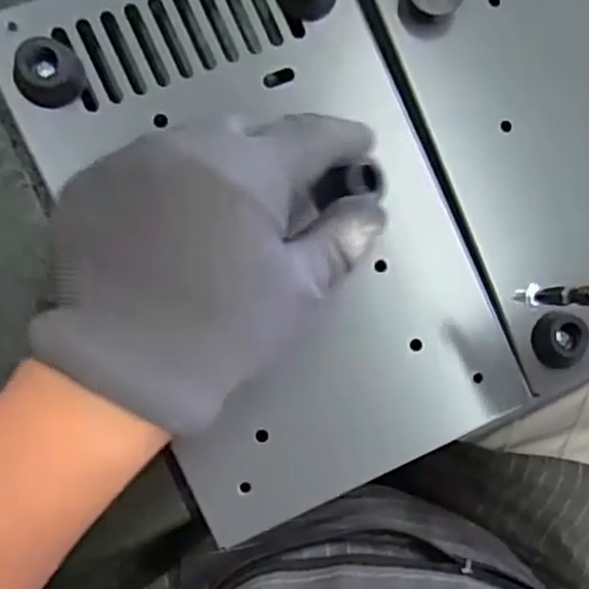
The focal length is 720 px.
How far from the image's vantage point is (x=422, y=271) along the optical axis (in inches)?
12.29

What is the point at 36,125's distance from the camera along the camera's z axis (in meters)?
0.31

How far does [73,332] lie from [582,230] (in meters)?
0.22

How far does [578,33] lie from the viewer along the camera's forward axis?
1.100ft

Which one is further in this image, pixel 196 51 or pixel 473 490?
pixel 473 490

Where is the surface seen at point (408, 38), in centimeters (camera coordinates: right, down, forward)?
(5.2, -11.0, 32.9)

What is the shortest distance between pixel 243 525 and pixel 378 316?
10.4 cm

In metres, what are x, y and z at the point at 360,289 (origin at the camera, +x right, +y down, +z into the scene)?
(0.029, -0.001, 0.310)

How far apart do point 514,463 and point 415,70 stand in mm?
265

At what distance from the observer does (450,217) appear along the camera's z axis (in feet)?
1.04

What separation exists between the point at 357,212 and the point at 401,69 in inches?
3.10

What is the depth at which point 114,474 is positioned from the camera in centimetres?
25.5

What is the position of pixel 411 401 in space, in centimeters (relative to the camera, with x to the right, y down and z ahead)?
(5.1, 4.7, 30.6)

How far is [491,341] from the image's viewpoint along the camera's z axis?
30.9cm

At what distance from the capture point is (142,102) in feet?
1.05

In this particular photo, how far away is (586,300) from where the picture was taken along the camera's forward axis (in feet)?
0.78

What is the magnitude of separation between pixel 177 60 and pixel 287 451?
0.17 m

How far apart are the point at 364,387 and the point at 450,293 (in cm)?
5.5

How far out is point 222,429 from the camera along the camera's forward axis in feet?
0.97
